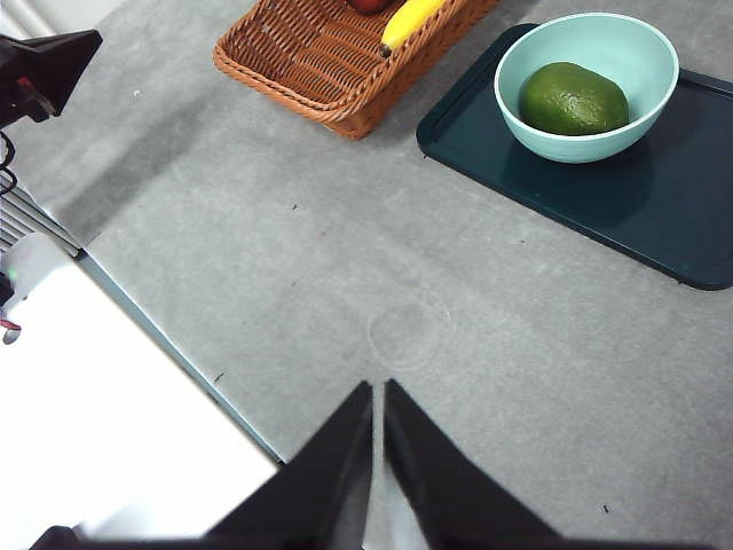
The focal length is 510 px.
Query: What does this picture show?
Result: A gray tabletop holds a dark tray with a light teal bowl containing a green fruit, and a brown wicker basket with a banana and a red item, with parts of robotic equipment at the edges.
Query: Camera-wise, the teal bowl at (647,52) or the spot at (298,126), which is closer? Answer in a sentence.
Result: The nearer one is the teal bowl at (647,52).
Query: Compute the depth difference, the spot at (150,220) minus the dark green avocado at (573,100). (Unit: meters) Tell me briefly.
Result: About 0.148 m further away.
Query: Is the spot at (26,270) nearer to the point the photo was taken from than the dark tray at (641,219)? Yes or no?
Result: No.
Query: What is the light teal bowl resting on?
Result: The bowl is on a dark tray.
